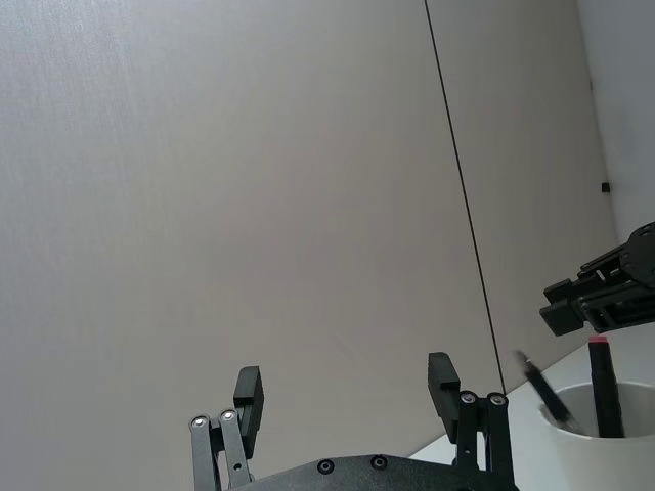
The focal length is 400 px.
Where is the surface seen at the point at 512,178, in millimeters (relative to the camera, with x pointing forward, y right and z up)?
(611, 278, 93)

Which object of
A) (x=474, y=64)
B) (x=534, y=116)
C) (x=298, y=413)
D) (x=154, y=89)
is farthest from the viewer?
(x=534, y=116)

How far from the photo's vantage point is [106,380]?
32.1 cm

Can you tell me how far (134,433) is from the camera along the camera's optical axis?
1.076ft

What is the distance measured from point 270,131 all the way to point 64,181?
0.19 m

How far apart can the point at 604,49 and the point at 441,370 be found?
806 mm

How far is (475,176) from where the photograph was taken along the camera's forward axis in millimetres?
568

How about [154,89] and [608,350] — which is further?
[154,89]

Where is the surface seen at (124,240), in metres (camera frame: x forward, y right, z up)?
(0.336, -0.171, -0.001)

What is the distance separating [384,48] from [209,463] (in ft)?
1.59

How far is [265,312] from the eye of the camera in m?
0.40

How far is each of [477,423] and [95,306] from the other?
0.973ft

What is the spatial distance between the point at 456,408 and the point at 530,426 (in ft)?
1.35

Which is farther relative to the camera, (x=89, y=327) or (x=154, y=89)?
(x=154, y=89)

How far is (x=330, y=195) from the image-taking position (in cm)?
44.4

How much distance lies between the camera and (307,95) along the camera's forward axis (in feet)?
1.43

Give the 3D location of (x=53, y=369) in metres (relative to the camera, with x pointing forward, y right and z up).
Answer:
(0.303, -0.209, -0.099)

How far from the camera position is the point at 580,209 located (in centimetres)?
70.7

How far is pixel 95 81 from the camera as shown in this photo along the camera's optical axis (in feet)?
1.09

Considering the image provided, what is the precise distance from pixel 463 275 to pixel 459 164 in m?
0.15

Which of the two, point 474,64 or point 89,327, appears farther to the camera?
point 474,64

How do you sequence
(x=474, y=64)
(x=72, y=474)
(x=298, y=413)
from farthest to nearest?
(x=474, y=64) > (x=298, y=413) > (x=72, y=474)

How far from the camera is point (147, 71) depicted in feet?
1.16
